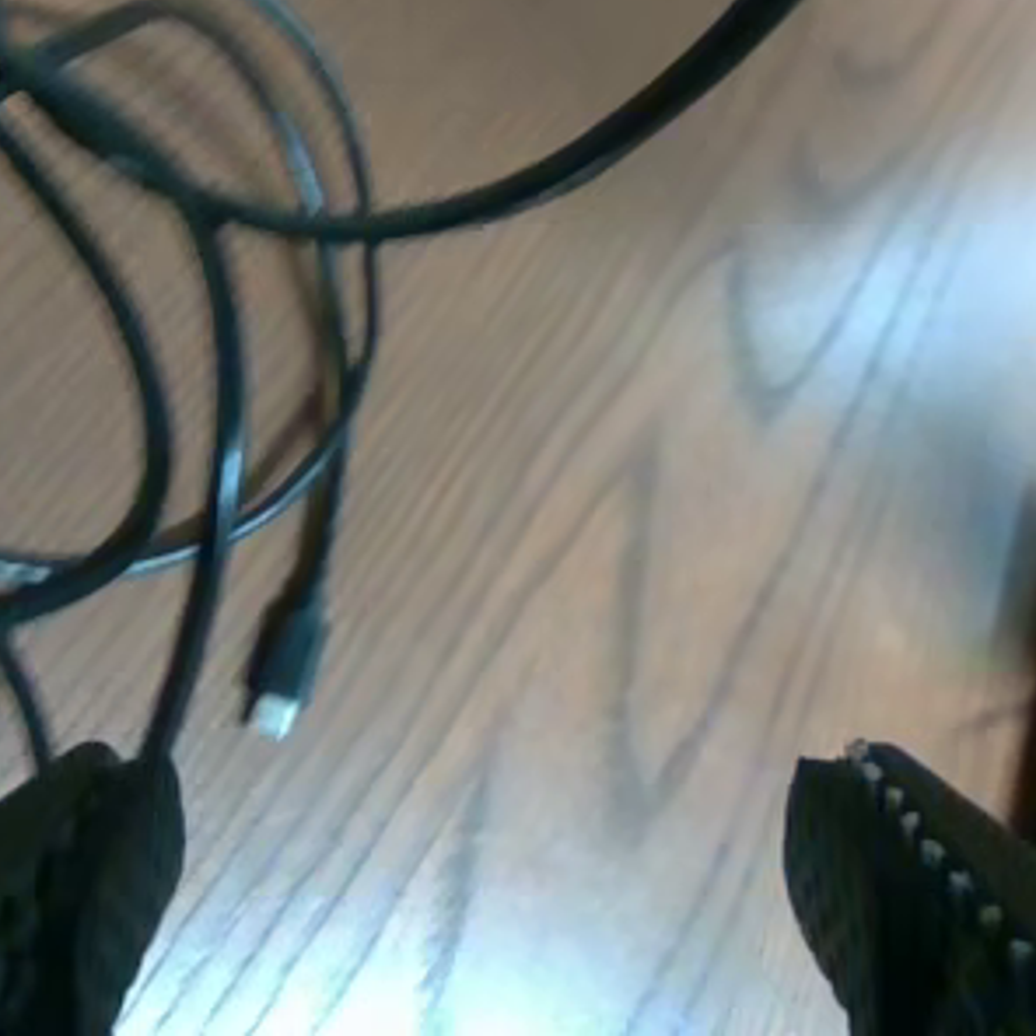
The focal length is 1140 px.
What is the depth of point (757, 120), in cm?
41.8
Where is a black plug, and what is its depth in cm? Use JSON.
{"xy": [292, 635], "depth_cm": 25.3}
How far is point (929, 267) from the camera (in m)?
0.459
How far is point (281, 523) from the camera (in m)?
0.262
